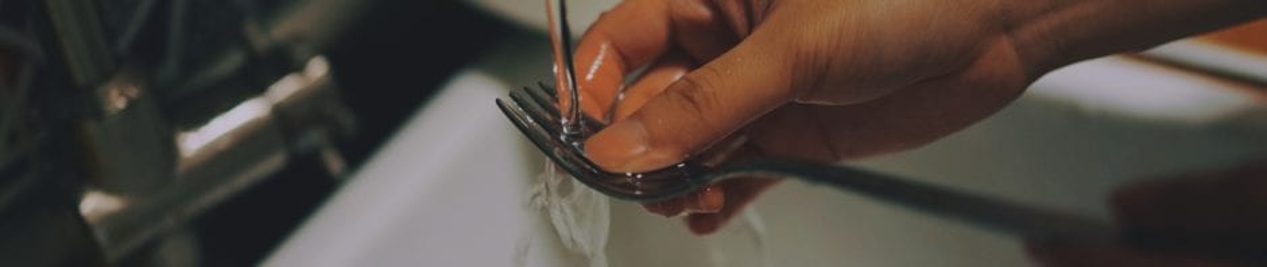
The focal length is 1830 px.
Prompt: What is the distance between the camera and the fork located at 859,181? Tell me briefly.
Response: Looks like 49.2 centimetres.

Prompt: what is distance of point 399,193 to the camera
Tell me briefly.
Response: Close to 59.9 centimetres.

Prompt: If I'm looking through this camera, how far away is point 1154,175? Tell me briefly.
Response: Somewhere near 59.0 centimetres.

